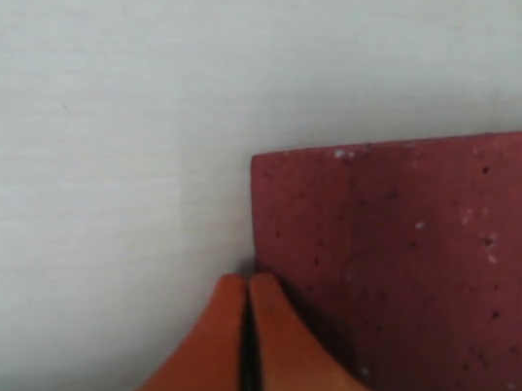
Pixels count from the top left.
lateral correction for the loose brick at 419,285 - Right 0.03 meters.
